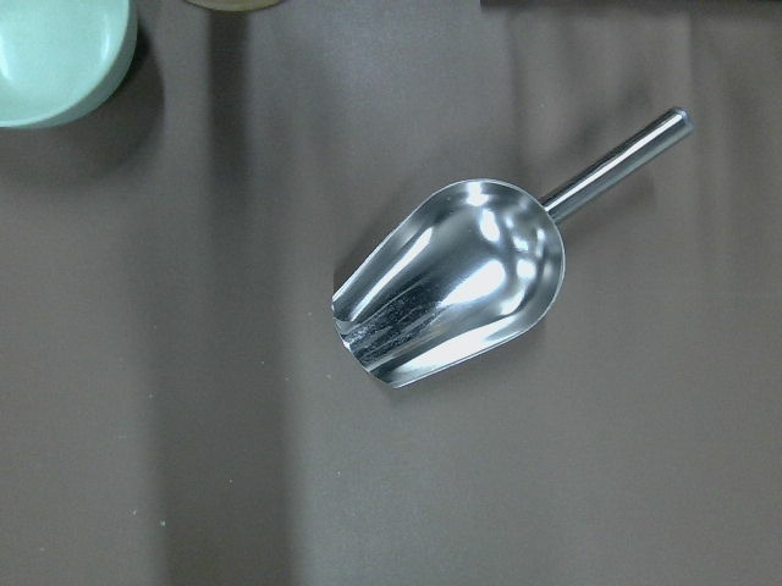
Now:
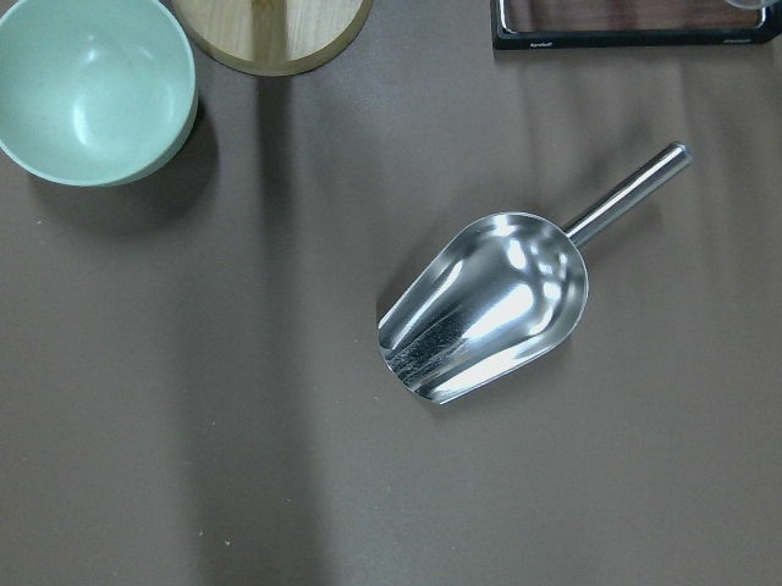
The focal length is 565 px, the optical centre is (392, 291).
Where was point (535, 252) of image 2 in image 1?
[511, 225]
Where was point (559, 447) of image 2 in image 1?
[525, 438]
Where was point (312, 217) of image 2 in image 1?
[266, 174]
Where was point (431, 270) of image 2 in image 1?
[395, 238]
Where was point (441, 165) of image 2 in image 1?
[414, 122]
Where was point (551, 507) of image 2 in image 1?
[513, 500]
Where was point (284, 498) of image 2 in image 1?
[225, 479]
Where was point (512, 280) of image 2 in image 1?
[484, 254]
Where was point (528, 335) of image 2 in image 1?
[498, 315]
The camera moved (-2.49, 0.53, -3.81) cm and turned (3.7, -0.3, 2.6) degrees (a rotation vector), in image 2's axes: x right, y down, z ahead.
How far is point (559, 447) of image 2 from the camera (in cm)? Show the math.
Same point in image 1: (525, 438)
Lens distortion: small
Without the rotation = (525, 438) rotated by (-3.7, 0.3, -2.6) degrees = (538, 471)
Shift in y = 471 - 447 = 24 px
Pixels from centre = 471 - 291 = 180 px
Depth = (focal length × move down - pixels from centre × move ahead) / shift = (565 × 0.53 - 180 × (-3.81)) / 24 = (299.45 - (-685.8)) / 24 = 985.25 / 24 = 41.1 cm
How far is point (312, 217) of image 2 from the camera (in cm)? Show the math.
Same point in image 1: (266, 174)
Lens distortion: small
Without the rotation = (266, 174) rotated by (-3.7, 0.3, -2.6) degrees = (266, 217)
Shift in x = 266 - 312 = -46 px
Pixels from centre = 266 - 392 = -126 px
Depth = (focal length × move right - pixels from centre × move ahead) / shift = (565 × (-2.49) - (-126) × (-3.81)) / (-46) = (-1406.85 - 480.06) / (-46) = -1886.91 / (-46) = 41.0 cm
